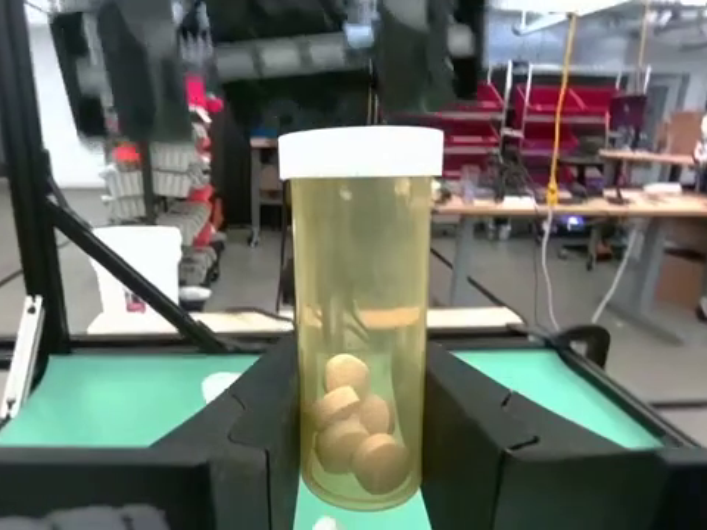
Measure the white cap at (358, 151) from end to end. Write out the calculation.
Physical size ~ 2.5 cm
Opposite edges: (278, 153), (442, 150)
Apparent size = sqrt((442 - 278)**2 + (153 - 150)**2) = 164 px
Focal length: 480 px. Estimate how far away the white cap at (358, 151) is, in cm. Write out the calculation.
Distance from the camera = focal length * physical size / apparent size = 480 * 2.5 / 164 = 7.3 cm
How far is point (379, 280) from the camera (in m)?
0.07
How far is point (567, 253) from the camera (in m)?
4.29
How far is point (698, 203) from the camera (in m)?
2.60
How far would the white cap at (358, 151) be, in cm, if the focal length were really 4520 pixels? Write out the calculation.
Distance from the camera = focal length * physical size / apparent size = 4520 * 2.5 / 164 = 68.9 cm
